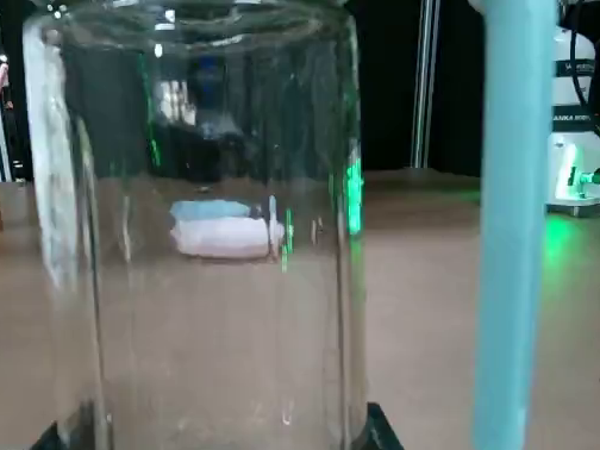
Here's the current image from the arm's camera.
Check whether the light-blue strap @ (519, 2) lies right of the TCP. Yep.
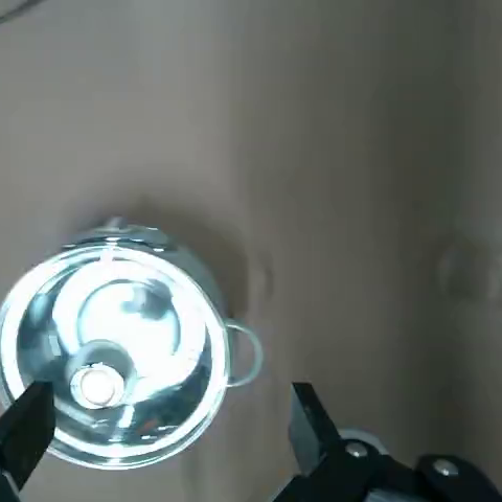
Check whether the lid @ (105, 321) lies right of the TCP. Nope.
